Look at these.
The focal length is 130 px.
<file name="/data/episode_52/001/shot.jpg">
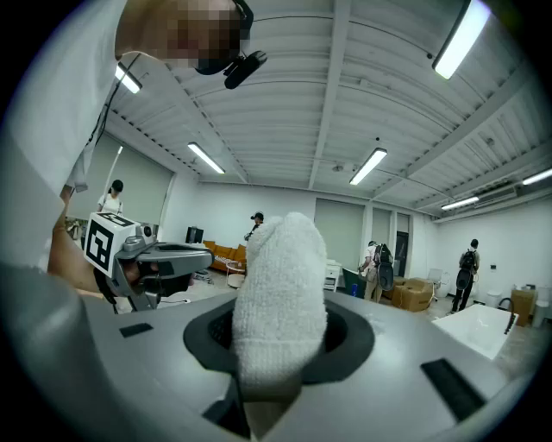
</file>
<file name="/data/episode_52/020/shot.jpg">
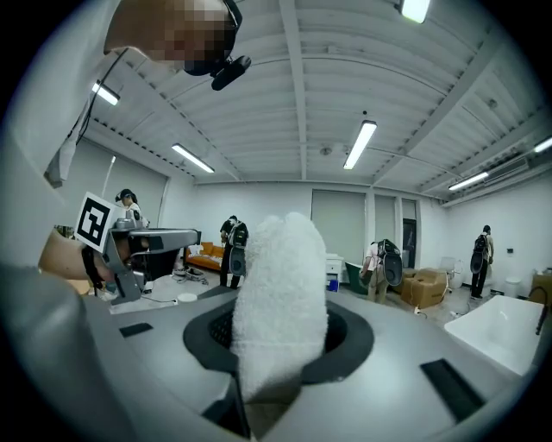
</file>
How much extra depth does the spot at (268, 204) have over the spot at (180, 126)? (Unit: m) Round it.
2.1m

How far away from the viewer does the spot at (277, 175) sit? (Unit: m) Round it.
3.7m

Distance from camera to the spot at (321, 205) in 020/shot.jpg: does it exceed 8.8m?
No

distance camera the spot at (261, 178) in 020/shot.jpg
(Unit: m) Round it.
3.7m

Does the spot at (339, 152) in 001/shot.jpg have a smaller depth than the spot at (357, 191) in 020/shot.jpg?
Yes

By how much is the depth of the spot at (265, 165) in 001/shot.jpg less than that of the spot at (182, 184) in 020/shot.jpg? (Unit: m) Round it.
0.6m

